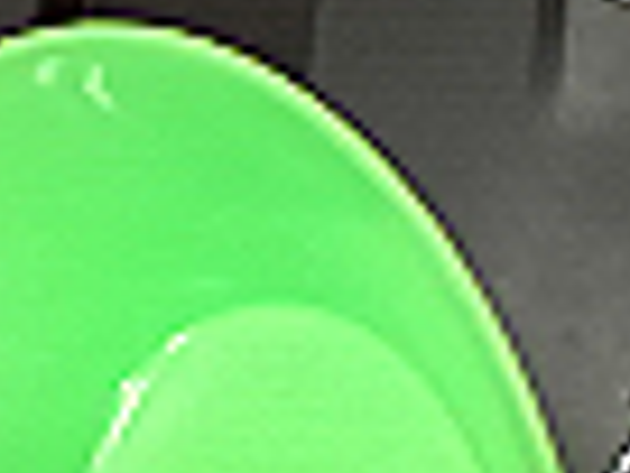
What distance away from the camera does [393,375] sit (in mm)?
152

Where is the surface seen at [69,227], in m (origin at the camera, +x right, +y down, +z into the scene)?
(-0.047, -0.002, 0.170)

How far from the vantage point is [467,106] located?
44.1 centimetres

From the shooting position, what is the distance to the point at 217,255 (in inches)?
6.57

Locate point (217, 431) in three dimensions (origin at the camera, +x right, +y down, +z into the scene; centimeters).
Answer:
(-2.0, 4.0, 17.3)

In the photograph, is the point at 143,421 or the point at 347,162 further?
the point at 143,421

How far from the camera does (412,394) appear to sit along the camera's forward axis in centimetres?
14.8

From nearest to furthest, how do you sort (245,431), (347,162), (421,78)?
1. (347,162)
2. (245,431)
3. (421,78)

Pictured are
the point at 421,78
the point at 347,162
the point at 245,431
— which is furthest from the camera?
the point at 421,78

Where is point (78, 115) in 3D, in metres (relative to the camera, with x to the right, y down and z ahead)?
(-0.041, -0.021, 0.157)

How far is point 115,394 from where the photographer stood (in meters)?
0.185

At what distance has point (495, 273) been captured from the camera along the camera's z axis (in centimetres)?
41.4

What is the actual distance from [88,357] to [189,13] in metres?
0.422

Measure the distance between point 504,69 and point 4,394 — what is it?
0.328m

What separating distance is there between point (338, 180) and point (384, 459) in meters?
0.054

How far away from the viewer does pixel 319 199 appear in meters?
0.141

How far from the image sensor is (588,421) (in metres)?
0.379

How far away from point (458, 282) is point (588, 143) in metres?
0.326

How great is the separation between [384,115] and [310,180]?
323mm

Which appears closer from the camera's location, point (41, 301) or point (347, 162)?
point (347, 162)

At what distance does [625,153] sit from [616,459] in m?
0.151

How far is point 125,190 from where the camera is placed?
0.537ft

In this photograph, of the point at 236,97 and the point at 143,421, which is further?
the point at 143,421
